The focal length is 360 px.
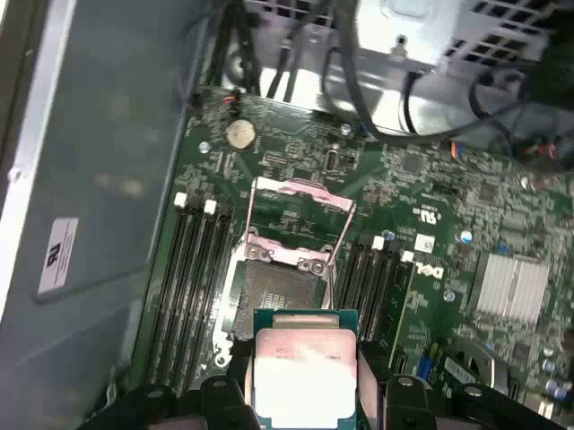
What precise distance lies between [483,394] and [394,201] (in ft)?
0.56

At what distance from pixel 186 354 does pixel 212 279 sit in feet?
0.19

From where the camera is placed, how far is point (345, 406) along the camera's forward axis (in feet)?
0.48

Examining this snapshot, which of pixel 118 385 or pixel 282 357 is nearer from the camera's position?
pixel 282 357

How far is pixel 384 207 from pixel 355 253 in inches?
1.60

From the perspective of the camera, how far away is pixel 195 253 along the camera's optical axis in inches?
10.20

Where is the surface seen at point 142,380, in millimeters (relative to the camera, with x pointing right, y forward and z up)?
(-108, 262, -120)

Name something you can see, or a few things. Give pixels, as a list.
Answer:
- socket (269, 300)

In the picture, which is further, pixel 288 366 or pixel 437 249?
pixel 437 249

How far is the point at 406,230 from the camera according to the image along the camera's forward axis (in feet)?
0.87

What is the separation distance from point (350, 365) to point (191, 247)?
15.4 centimetres

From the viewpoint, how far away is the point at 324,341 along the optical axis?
5.75 inches

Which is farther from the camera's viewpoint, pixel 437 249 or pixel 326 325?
pixel 437 249

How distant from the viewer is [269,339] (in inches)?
5.78

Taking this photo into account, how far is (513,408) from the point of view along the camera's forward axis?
4.00 inches

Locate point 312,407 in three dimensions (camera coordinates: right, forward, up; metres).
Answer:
(0.011, 0.146, -0.078)

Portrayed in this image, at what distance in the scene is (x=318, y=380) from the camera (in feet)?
0.48

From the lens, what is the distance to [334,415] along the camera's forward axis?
0.14 meters
